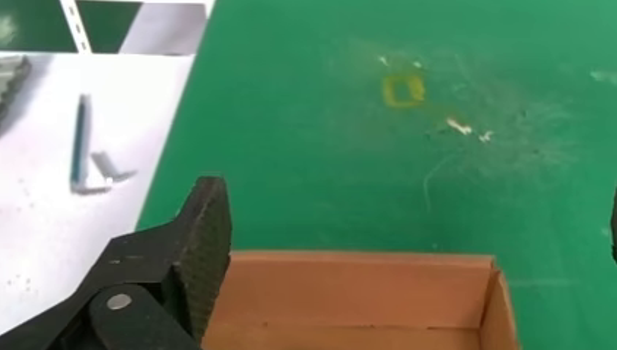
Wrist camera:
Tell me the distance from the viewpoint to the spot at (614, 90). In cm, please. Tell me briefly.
46.1 cm or so.
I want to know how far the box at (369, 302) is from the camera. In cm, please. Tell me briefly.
32.4 cm.
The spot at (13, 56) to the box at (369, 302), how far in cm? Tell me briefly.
approx 53.0 cm
